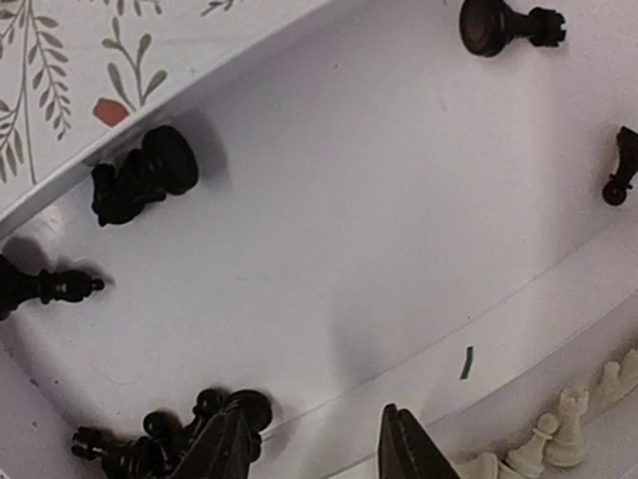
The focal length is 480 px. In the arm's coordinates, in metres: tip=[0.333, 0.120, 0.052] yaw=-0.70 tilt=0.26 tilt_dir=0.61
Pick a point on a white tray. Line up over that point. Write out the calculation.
White tray: pixel (396, 210)
Going straight down, the gripper lands at: (299, 338)
Error right in the image ~ 0.028 m
Error up in the image ~ 0.038 m
Image right, in the arm's axes = (cos(yaw), sin(yaw)) = (cos(-0.70), sin(-0.70)) = (0.765, -0.644)
Image up, in the arm's axes = (-sin(yaw), cos(yaw)) = (0.644, 0.765)
Move = error right * image right + error up * image up = 0.028 * (0.765, -0.644) + 0.038 * (0.644, 0.765) = (0.046, 0.011) m
New position = tip + move = (0.333, 0.120) + (0.046, 0.011) = (0.379, 0.131) m
Distance to move = sqrt(0.046**2 + 0.011**2) = 0.047 m
Lined up before moving (within 0.02 m)? 0.047 >= 0.02, so no
